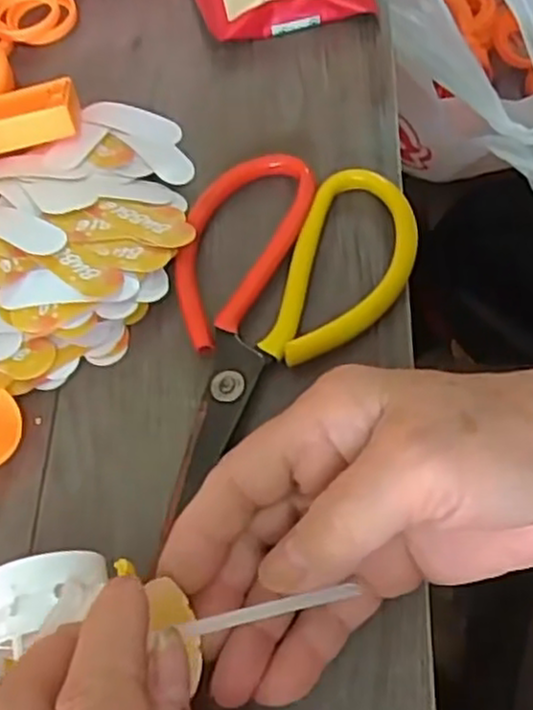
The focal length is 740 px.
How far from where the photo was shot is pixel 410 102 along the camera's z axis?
0.534 m

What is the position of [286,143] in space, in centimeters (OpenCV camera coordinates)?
(0.9, -9.2, 32.0)

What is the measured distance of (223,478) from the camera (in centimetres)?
21.9

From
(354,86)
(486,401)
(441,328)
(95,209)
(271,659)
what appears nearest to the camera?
(486,401)

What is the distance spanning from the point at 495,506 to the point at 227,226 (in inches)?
6.75

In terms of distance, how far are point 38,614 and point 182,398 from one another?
0.325 ft

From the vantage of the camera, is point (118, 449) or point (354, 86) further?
point (354, 86)

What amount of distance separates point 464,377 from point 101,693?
118mm

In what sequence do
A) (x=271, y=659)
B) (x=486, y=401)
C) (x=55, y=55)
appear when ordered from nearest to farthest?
(x=486, y=401) → (x=271, y=659) → (x=55, y=55)

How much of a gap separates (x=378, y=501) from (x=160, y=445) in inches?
3.94

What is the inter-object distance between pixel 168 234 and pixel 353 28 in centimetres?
14.9

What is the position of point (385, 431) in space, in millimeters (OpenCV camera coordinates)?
(31, 20, 195)

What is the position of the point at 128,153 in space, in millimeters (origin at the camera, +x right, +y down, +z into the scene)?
(-60, -88, 324)

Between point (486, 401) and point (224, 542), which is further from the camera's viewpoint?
point (224, 542)

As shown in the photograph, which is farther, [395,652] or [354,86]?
[354,86]

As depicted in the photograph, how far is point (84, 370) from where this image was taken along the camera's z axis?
285 millimetres

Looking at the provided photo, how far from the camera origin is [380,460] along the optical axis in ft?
0.633

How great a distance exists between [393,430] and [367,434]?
0.013m

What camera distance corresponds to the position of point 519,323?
0.582 m

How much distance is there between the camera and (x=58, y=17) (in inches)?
14.59

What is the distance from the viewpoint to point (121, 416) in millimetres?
272

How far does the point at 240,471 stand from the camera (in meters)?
0.219

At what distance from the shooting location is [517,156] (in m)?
0.486
